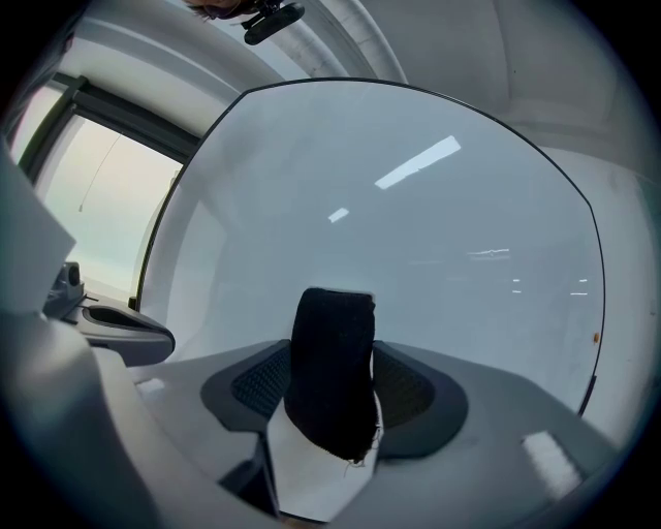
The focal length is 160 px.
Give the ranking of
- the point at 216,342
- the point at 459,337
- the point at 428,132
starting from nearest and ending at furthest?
the point at 459,337 < the point at 216,342 < the point at 428,132

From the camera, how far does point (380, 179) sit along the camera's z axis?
0.169 m

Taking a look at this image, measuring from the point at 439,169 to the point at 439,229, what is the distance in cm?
9.1

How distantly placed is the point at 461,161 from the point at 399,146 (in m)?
0.099

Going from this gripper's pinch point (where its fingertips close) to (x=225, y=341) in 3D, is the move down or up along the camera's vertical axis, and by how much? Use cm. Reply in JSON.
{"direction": "down", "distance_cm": 3.9}

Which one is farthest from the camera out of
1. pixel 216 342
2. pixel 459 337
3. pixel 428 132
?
pixel 428 132

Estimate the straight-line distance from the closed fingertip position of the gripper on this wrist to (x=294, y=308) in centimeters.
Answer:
5.4

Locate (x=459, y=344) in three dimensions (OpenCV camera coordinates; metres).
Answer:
(0.134, 0.087, 0.128)

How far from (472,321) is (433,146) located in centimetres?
24.1

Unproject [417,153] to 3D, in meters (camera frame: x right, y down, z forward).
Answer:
(0.116, -0.150, 0.173)

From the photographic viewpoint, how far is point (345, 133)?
187mm

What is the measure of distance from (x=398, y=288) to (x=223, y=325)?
197 mm

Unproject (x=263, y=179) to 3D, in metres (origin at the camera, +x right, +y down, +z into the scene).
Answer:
(-0.092, -0.110, 0.182)

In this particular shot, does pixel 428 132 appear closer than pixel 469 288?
No

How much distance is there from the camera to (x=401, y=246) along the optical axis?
0.152 metres

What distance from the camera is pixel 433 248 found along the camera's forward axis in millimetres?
149

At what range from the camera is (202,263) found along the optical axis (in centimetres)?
16.9

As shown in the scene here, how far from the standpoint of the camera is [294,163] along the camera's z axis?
18.3cm

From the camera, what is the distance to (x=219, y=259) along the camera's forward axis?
0.548ft

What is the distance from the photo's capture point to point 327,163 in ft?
0.585

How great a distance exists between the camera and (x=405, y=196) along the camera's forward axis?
0.532 ft

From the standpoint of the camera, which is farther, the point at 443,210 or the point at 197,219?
the point at 197,219

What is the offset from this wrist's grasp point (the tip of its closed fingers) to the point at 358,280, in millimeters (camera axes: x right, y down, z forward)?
(32, -36, 43)

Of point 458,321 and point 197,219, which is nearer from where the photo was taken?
point 458,321

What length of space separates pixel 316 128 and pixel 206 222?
0.213m

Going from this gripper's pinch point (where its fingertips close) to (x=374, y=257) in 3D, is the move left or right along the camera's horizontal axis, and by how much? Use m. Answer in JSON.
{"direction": "right", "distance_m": 0.048}

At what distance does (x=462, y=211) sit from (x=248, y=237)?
260 millimetres
